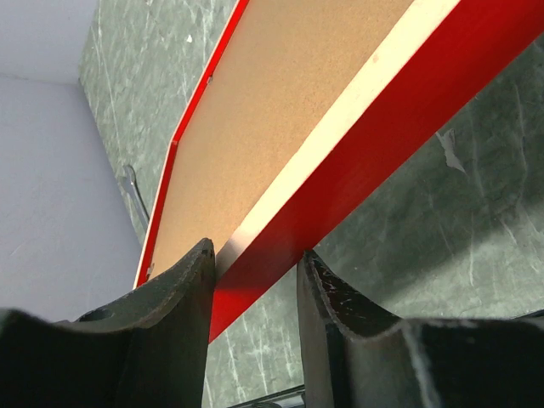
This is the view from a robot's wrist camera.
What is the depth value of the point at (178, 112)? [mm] Looks like 512 millimetres.
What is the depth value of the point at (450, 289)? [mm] Looks like 277 millimetres.
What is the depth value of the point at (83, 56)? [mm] Looks like 727 millimetres.
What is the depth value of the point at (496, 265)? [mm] Looks like 252 millimetres.
